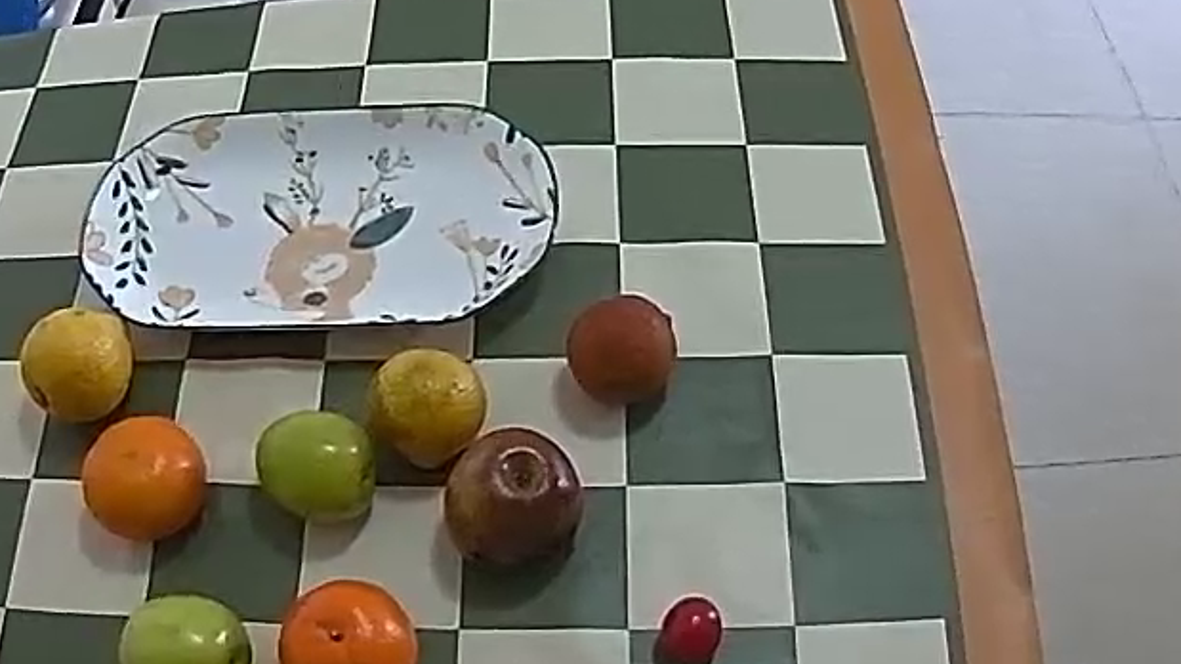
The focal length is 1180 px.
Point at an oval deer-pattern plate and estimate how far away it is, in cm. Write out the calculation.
Pixel: (413, 210)
Opposite edges: (85, 228), (556, 208)
Apparent size = √((556 − 85)² + (228 − 208)²) = 471 px
True size ≈ 28.1 cm
Distance from the camera = focal length × true size / apparent size = 1180 × 28.1 / 471 = 70.4 cm
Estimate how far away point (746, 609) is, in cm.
55.0
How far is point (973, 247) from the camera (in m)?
1.552
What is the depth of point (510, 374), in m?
0.628
